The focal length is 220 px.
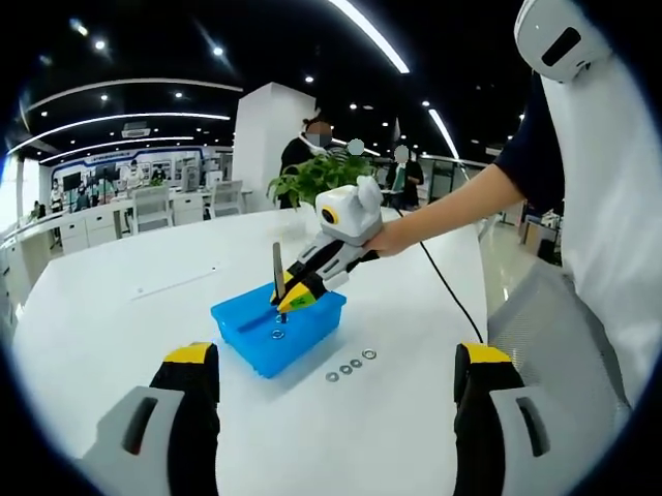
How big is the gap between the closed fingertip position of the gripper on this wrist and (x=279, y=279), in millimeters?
161

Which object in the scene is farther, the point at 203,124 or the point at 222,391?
the point at 203,124

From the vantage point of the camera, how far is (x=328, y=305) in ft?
1.10

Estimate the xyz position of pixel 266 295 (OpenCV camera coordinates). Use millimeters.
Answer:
(-111, 75, 337)

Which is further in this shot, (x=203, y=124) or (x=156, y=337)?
(x=203, y=124)

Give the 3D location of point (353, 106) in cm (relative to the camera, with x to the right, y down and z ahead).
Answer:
(37.6, -293.5, 380.4)

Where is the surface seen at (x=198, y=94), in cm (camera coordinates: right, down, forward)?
(-265.9, -300.7, 279.5)

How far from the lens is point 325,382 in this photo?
8.82 inches

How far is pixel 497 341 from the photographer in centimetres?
29.1

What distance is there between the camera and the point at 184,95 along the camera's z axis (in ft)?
8.76

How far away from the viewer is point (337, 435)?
0.15 m

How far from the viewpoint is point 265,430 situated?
5.92 inches

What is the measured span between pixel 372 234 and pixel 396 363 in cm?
18.0

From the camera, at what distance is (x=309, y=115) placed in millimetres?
3351

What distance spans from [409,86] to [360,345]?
404.6 centimetres

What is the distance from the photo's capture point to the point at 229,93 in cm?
304.0

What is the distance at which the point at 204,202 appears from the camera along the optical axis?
238.7cm

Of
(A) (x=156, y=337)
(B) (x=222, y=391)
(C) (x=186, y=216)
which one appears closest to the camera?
(B) (x=222, y=391)

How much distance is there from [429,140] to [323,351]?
18.905 ft

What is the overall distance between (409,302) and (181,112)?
5.56 metres

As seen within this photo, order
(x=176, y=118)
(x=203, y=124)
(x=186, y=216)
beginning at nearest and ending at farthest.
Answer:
1. (x=186, y=216)
2. (x=176, y=118)
3. (x=203, y=124)

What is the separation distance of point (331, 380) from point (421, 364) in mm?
126

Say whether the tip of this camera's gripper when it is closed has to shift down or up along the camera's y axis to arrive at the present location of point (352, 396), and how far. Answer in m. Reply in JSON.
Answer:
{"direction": "down", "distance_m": 0.108}

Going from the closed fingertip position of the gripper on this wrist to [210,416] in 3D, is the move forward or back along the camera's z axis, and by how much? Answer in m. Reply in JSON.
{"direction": "back", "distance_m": 0.063}

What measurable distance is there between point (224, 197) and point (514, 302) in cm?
304.9

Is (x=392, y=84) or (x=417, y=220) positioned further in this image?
(x=392, y=84)

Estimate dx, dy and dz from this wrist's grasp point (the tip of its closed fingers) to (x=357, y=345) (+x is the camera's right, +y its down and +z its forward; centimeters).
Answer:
(2.9, 8.1, 17.8)
